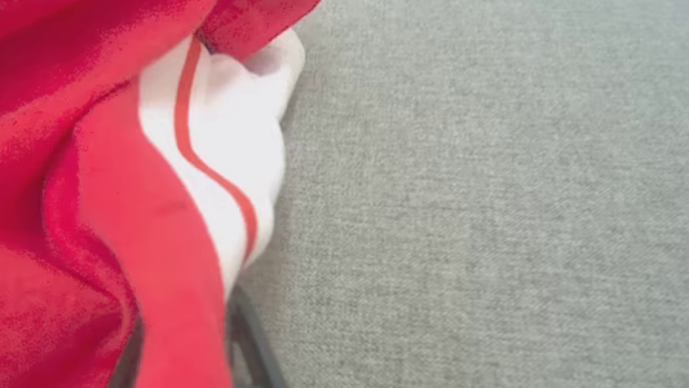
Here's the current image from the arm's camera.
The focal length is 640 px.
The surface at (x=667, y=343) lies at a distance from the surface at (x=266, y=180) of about 3.6 inches.
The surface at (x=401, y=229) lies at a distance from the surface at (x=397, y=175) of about 0.8 inches.
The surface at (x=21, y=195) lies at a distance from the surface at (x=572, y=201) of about 5.2 inches.
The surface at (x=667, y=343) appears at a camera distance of 5.5 inches.
